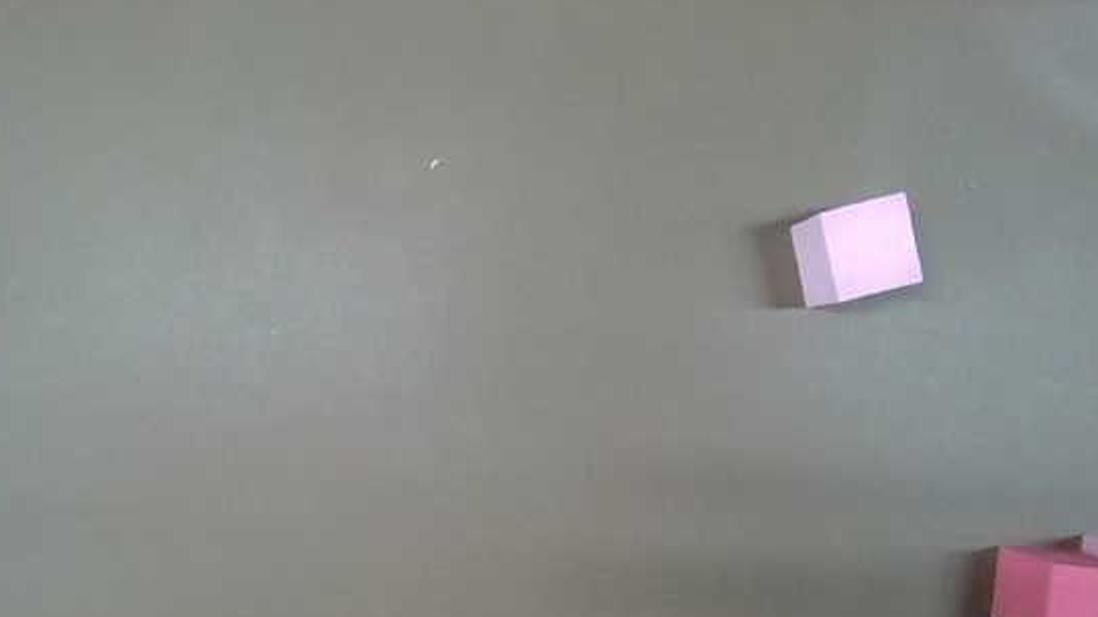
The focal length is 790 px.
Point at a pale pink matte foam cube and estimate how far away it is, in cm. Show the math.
Location: (858, 251)
Edges: (845, 206), (866, 293)
Span in the image = √((866 − 845)² + (293 − 206)²) = 89 px
Real span ≈ 6.1 cm
Distance = focal length × real span / span in the image = 790 × 6.1 / 89 = 54.1 cm
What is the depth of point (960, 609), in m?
0.609
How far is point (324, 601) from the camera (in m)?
0.635
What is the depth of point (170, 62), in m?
0.614
